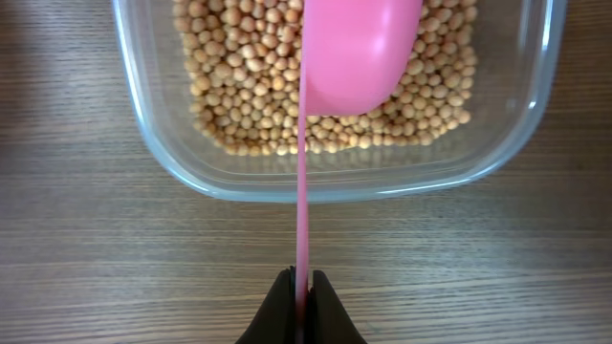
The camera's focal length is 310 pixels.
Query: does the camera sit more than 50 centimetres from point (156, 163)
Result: No.
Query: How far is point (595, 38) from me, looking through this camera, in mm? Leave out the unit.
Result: 187
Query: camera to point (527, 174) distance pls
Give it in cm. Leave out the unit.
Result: 21.0
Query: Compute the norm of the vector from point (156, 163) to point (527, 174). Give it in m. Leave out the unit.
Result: 0.247
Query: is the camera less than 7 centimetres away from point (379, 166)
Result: No.
